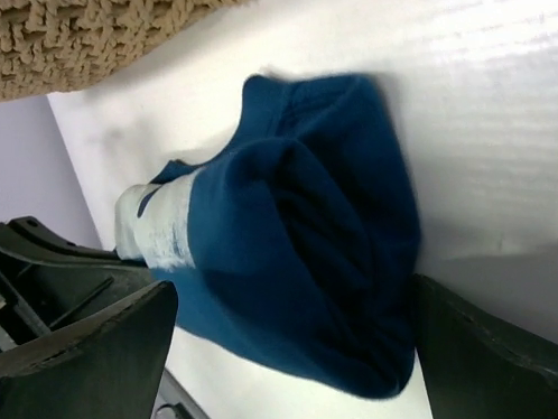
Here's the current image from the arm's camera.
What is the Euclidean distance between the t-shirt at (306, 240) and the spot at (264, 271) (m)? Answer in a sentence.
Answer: The Euclidean distance from the t-shirt at (306, 240) to the spot at (264, 271) measures 0.016 m.
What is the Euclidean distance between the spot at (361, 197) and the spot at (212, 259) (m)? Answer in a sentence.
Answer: The Euclidean distance from the spot at (361, 197) to the spot at (212, 259) measures 0.053 m.
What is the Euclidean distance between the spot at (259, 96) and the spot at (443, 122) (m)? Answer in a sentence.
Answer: The Euclidean distance from the spot at (259, 96) to the spot at (443, 122) measures 0.080 m.
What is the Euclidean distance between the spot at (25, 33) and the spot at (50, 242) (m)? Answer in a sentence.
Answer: The Euclidean distance from the spot at (25, 33) to the spot at (50, 242) measures 0.170 m.
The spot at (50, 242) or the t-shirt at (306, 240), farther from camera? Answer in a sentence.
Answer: Seen from the camera, of the spot at (50, 242) and the t-shirt at (306, 240) the further one is the spot at (50, 242).
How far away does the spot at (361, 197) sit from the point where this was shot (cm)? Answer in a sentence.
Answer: The spot at (361, 197) appears at a camera distance of 14.0 cm.
